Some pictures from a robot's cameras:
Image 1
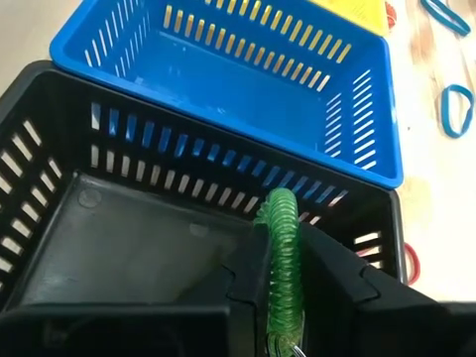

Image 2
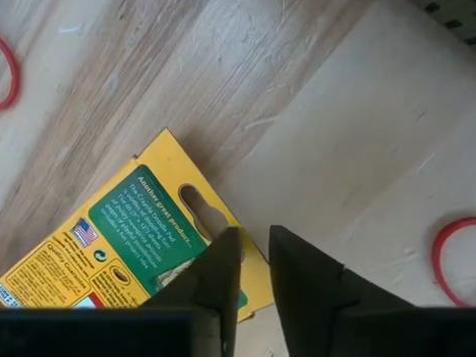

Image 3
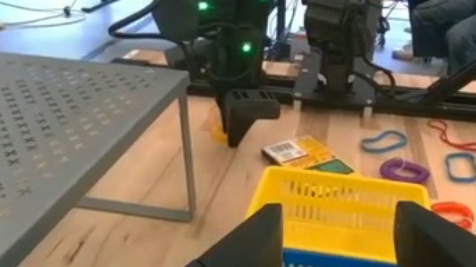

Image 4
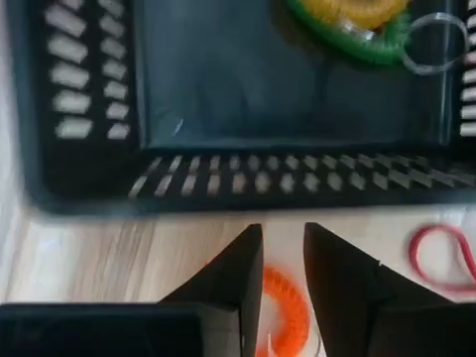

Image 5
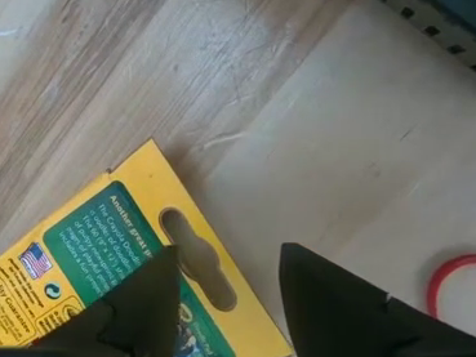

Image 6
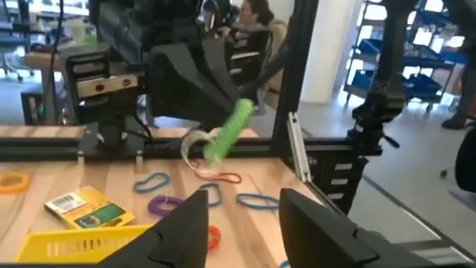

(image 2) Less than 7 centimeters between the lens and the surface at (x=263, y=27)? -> No.
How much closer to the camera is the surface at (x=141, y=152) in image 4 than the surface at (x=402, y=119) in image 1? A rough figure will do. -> 13 centimeters.
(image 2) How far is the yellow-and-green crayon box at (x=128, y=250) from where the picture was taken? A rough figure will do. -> 12 centimeters.
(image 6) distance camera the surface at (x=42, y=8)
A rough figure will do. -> 327 centimeters.
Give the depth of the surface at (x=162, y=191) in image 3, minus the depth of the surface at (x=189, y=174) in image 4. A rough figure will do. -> 40 centimeters.
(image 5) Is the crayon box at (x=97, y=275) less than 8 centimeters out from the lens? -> No.
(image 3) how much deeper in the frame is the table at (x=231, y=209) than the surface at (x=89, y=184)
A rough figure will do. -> 21 centimeters.
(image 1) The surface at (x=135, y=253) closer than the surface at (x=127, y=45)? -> Yes.
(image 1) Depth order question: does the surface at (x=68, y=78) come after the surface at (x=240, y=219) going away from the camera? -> No.
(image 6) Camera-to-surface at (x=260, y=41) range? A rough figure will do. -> 28 centimeters.
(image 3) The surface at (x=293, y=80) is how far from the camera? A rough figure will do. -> 74 centimeters.
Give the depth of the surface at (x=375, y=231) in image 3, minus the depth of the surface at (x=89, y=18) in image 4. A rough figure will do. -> 32 centimeters.
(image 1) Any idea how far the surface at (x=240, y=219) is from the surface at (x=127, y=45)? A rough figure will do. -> 11 centimeters.
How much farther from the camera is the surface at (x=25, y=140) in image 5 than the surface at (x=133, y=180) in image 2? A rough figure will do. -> 2 centimeters.
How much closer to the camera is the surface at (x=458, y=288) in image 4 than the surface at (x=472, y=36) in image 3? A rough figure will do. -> 184 centimeters.
